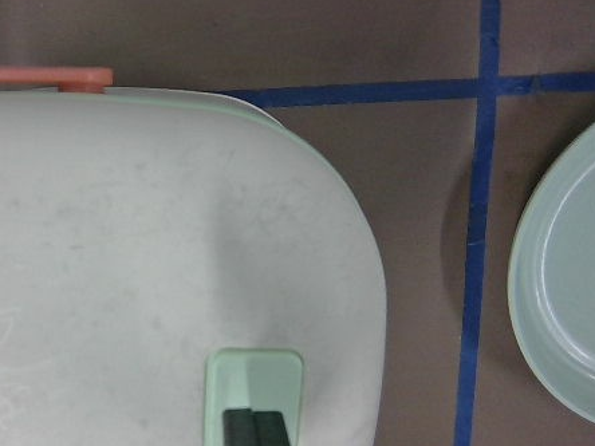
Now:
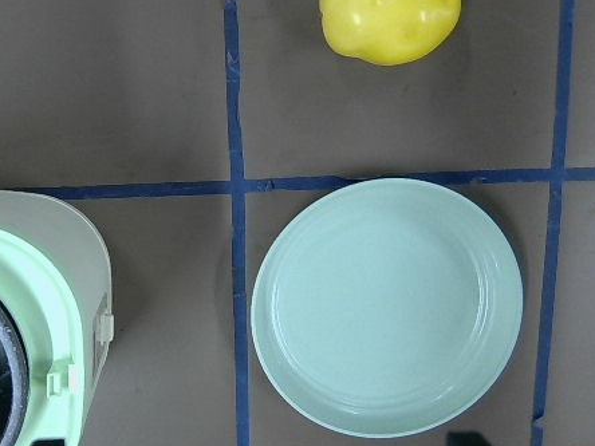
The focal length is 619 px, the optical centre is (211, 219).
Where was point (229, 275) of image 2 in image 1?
[464, 215]
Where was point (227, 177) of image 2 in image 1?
[473, 73]
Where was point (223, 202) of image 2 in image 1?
[464, 110]
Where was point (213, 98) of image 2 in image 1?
out of view
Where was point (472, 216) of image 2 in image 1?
out of view
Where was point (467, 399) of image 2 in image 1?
out of view
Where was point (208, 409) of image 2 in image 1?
[419, 396]
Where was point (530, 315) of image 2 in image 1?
out of view
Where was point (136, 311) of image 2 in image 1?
hidden
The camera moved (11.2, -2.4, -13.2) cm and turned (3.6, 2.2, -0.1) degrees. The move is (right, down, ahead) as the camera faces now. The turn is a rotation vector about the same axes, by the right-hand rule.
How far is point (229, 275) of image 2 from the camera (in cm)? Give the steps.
Same point in image 1: (464, 215)
Lens distortion: small
Without the rotation = (464, 215) rotated by (-3.6, -2.2, 0.1) degrees = (437, 254)
Parallax in x = 437 - 229 = 208 px
Pixels from centre = 437 - 211 = 226 px
Depth = (focal length * move right - pixels from centre * move ahead) / parallax = (619 * 11.2 - 226 * (-13.2)) / 208 = (6932.8 - (-2983.2)) / 208 = 9916 / 208 = 47.7 cm
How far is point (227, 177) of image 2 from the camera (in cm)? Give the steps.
Same point in image 1: (473, 73)
Lens distortion: small
Without the rotation = (473, 73) rotated by (-3.6, -2.2, 0.1) degrees = (443, 116)
Parallax in x = 443 - 227 = 216 px
Pixels from centre = 443 - 211 = 232 px
Depth = (focal length * move right - pixels from centre * move ahead) / parallax = (619 * 11.2 - 232 * (-13.2)) / 216 = (6932.8 - (-3062.4)) / 216 = 9995.2 / 216 = 46.3 cm
